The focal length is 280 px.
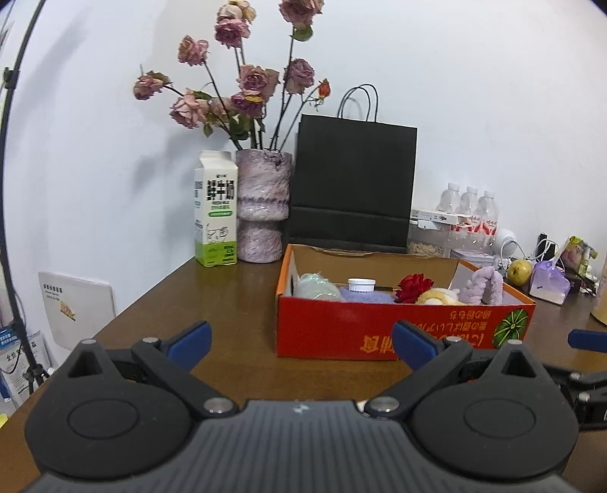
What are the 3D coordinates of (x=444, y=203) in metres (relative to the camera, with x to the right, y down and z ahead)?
(0.376, -0.131, 0.673)

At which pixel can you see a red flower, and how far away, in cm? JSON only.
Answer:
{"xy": [414, 285], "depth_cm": 36.2}

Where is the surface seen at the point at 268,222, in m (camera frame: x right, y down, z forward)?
(-0.072, -0.063, 0.594)

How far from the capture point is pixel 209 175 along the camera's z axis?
1.681ft

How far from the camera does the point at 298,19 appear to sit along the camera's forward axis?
0.345 meters

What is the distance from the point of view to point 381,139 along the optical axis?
54.5 centimetres

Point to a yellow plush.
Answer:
(436, 298)

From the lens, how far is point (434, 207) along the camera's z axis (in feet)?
2.257

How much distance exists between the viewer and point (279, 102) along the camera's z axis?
63.0 cm

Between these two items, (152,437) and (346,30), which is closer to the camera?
(152,437)

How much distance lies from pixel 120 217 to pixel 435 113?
933 millimetres

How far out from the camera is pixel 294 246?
19.03 inches

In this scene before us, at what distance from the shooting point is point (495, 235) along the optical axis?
0.655 metres

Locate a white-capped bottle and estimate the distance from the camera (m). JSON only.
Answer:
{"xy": [450, 201], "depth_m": 0.662}

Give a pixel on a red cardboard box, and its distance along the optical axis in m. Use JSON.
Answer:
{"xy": [335, 328], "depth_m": 0.270}

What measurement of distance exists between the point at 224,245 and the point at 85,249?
577 mm

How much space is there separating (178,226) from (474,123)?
2.856 feet

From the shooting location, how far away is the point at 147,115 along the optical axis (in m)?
0.638

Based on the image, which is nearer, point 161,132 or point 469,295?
point 469,295

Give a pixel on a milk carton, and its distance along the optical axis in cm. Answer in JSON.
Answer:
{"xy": [216, 212], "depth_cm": 53.9}

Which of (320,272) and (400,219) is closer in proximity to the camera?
(320,272)

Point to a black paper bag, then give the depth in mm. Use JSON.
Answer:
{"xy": [353, 190], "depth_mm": 575}

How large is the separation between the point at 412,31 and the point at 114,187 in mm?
972
